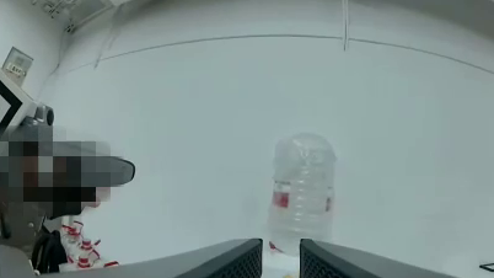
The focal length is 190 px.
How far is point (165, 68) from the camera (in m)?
1.26
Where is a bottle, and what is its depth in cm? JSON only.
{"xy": [300, 208], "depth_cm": 64.4}
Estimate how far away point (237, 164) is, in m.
0.98
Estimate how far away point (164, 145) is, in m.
1.09
